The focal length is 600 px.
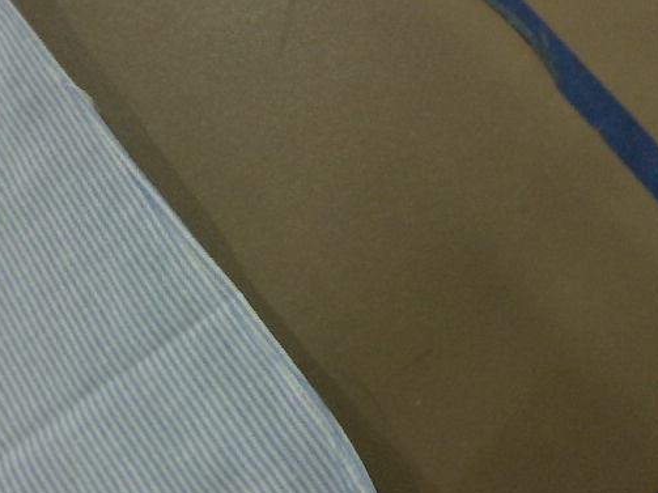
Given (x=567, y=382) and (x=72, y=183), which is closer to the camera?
(x=567, y=382)

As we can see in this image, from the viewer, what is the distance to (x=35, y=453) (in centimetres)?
17.3

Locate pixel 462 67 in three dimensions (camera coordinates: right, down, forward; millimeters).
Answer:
(39, -52, 178)

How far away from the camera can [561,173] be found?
16.9 centimetres

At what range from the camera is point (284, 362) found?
169 mm

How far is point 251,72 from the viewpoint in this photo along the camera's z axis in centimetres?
18.6

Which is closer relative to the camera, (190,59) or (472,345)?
(472,345)

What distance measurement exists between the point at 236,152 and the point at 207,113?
1.6 centimetres

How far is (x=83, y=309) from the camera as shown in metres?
0.179

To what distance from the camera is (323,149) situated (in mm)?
179

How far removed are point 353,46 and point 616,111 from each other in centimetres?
7.7

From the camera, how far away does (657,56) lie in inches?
6.72

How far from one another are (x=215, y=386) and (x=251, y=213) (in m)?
0.051

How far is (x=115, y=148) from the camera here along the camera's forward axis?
18.6 centimetres

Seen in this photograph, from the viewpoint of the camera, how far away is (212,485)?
165 millimetres

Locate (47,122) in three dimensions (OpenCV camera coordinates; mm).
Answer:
(-89, -40, 190)

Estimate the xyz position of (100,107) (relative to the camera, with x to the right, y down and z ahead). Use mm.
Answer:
(-73, -44, 191)

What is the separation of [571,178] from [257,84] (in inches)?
3.75

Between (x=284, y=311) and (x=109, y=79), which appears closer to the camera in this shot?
(x=284, y=311)

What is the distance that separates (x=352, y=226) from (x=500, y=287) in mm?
44

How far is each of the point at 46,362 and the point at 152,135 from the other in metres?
0.076
